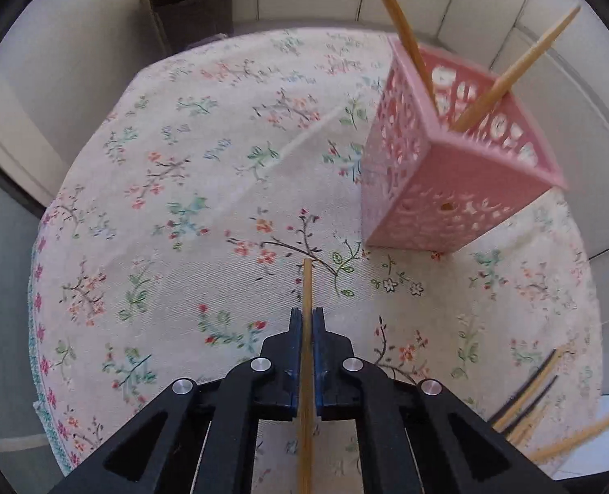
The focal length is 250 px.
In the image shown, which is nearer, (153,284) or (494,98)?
(494,98)

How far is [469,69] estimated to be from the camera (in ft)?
0.28

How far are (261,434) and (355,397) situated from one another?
3.19 inches

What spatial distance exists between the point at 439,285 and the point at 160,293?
6.89 inches

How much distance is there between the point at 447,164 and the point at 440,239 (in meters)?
0.07

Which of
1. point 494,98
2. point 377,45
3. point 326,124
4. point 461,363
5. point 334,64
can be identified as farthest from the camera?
point 377,45

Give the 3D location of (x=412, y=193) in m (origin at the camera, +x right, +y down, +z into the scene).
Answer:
(0.043, -0.022, 0.092)

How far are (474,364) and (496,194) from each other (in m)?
0.11

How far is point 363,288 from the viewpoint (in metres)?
0.14

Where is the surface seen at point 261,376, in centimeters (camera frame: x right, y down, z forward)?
(-1.4, 4.0, 7.0)

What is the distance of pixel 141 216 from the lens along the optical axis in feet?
0.50

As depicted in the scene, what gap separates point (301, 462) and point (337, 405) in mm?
79

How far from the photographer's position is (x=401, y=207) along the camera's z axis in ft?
0.34

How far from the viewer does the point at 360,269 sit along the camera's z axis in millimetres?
146

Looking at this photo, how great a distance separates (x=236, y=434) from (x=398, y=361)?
4.26 inches

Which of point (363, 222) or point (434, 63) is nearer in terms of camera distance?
point (434, 63)

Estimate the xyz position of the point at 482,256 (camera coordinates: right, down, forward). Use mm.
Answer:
(130, 6, 151)

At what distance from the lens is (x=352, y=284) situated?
0.14m

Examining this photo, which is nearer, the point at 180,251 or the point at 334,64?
the point at 180,251

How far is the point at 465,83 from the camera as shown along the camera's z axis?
0.301 feet

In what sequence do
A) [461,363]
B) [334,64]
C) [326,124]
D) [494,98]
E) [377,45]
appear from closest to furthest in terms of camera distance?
[494,98] → [461,363] → [326,124] → [334,64] → [377,45]

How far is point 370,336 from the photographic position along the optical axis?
13.1cm

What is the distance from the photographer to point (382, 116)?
118 millimetres
